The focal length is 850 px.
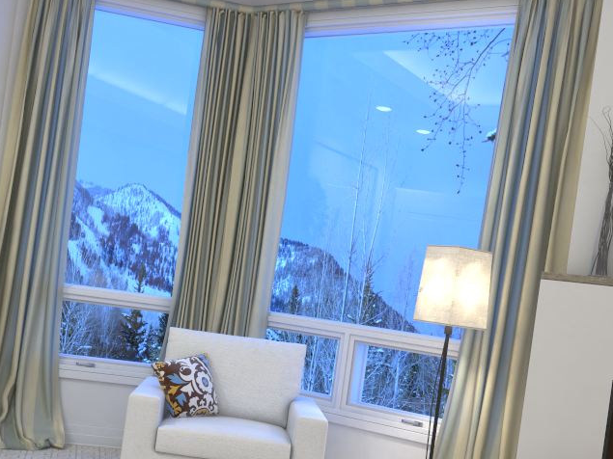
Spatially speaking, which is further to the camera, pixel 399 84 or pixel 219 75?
pixel 219 75

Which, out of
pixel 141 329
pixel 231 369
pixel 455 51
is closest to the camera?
pixel 231 369

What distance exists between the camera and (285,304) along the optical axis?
174 inches

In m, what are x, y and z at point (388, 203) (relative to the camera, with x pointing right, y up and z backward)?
(0.39, 0.12, -4.20)

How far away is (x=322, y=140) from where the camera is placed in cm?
444

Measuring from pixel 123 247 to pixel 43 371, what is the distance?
2.54ft

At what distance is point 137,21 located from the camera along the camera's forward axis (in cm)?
457

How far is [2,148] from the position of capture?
4277mm

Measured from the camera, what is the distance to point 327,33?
14.7ft

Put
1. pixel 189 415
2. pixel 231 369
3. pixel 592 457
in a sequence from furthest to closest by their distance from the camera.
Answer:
pixel 231 369, pixel 189 415, pixel 592 457

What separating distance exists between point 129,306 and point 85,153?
836 millimetres

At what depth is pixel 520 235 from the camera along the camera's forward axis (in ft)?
12.2

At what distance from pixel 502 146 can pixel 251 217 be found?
1342mm

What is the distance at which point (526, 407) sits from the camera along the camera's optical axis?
317 cm

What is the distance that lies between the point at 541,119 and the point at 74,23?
7.62ft

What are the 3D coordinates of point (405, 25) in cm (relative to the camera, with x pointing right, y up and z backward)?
(47, 97, -423)

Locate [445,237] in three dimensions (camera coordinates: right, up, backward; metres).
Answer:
(0.64, -0.04, -4.03)

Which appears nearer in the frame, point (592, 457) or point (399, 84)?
point (592, 457)

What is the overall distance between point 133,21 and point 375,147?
4.80 feet

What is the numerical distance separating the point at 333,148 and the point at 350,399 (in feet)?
4.17

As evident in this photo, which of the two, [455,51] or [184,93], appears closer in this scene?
[455,51]

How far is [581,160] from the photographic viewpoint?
3307 mm

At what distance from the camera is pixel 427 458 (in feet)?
12.6
